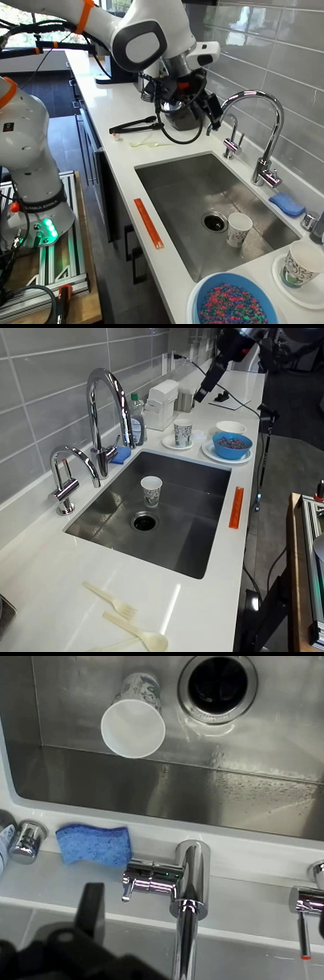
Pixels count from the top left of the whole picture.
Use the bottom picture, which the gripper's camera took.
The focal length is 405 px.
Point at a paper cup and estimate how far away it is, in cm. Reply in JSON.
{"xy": [136, 717], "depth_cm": 55.4}
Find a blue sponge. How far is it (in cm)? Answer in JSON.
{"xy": [93, 844], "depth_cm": 61.5}
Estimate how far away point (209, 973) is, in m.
0.562
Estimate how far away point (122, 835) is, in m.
0.597
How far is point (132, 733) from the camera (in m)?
0.568
